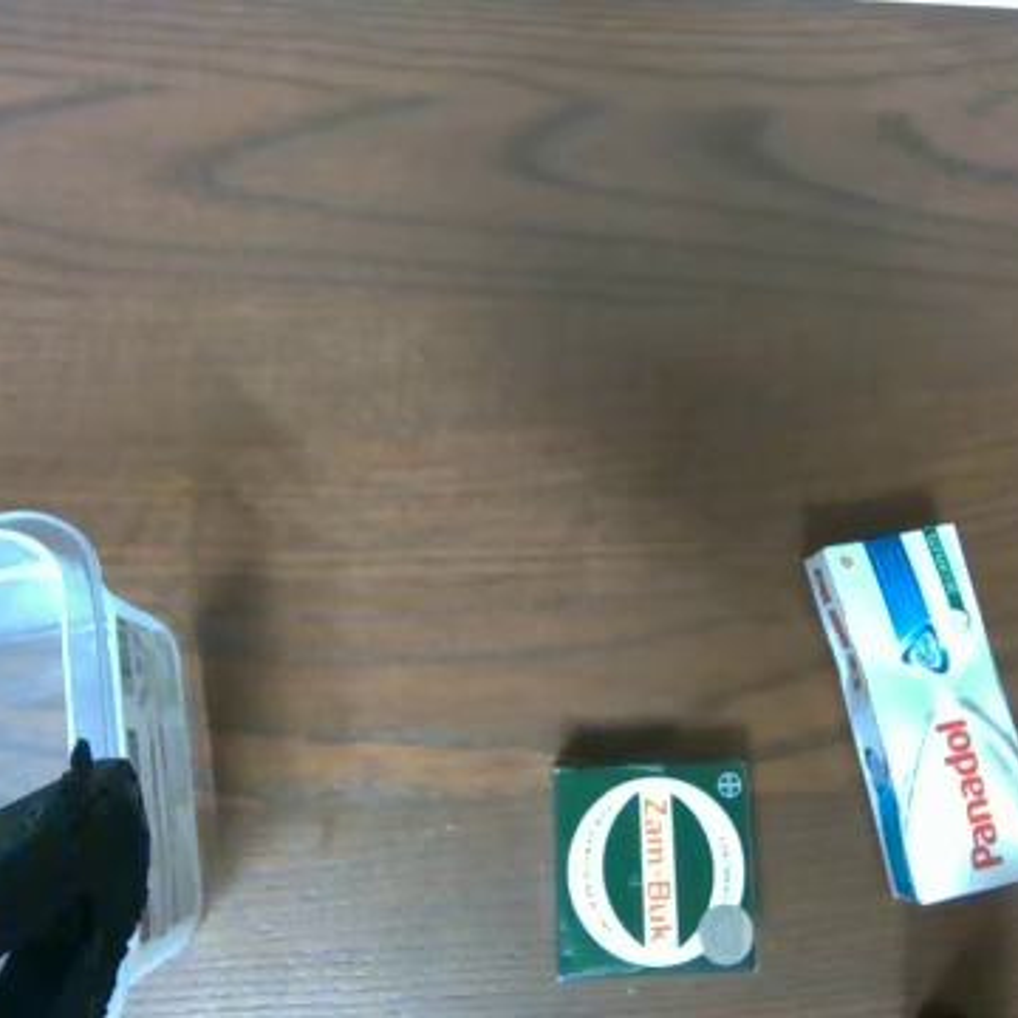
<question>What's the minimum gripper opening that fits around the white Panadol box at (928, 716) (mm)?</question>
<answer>~51 mm</answer>
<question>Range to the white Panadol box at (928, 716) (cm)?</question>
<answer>~30.2 cm</answer>
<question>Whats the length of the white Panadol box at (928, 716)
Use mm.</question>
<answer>~118 mm</answer>
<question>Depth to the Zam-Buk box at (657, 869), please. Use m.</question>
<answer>~0.286 m</answer>
